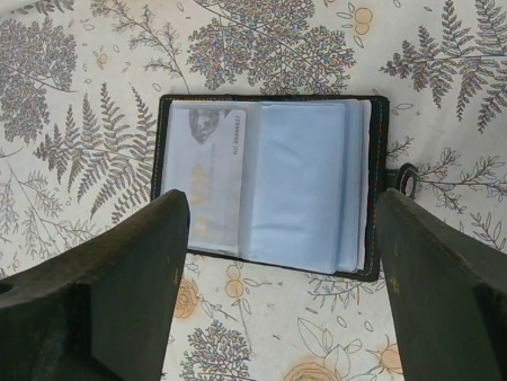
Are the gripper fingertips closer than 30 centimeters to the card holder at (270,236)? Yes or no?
yes
